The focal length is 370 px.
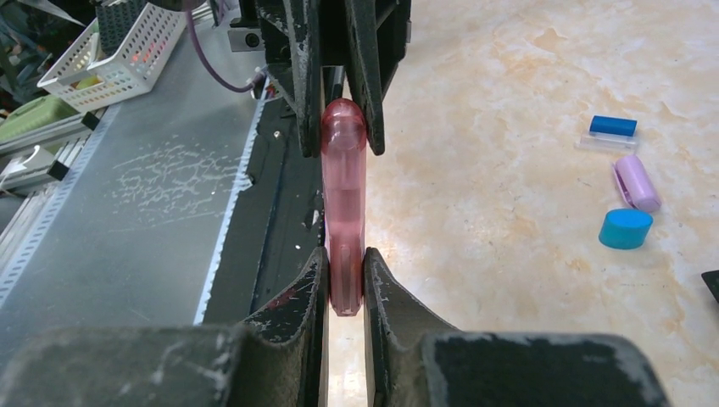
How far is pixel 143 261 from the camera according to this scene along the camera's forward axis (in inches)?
17.00

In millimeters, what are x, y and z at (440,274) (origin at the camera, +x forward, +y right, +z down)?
(298, 65, 55)

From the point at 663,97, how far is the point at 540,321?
0.225 metres

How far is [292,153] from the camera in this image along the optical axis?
17.36 inches

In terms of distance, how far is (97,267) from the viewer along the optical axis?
0.460 metres

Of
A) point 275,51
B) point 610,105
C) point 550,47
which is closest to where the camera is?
point 275,51

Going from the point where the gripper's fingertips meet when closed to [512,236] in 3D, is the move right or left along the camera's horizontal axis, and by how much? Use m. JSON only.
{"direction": "right", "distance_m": 0.126}

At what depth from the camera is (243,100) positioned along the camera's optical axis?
547 mm

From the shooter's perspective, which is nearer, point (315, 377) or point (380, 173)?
point (315, 377)

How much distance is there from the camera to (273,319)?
3.10 inches

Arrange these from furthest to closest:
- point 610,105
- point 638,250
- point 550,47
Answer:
point 550,47
point 610,105
point 638,250

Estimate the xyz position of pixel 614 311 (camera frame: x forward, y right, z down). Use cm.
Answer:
(23.9, 16.8, 7.0)

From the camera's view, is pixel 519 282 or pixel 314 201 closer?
pixel 519 282

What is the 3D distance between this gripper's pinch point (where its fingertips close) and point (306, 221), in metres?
0.234

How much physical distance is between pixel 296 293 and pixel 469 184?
0.267 m

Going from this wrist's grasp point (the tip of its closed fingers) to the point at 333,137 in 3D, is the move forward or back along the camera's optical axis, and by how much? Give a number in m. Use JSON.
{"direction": "back", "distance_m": 0.050}

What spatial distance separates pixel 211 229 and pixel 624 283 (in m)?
0.390

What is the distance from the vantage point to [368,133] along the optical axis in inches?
4.03

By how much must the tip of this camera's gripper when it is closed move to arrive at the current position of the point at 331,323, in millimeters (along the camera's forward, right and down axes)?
(160, -19, 78)

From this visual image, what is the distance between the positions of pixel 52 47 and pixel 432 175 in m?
3.805

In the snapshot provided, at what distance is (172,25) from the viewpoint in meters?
0.753

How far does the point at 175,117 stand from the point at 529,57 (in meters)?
0.524

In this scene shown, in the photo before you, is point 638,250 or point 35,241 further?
point 35,241

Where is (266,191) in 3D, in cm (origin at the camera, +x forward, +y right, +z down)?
(41.8, -10.6, -1.7)

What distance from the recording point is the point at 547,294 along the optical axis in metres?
0.260

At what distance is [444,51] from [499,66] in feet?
0.255

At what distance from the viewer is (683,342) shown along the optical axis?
219 millimetres
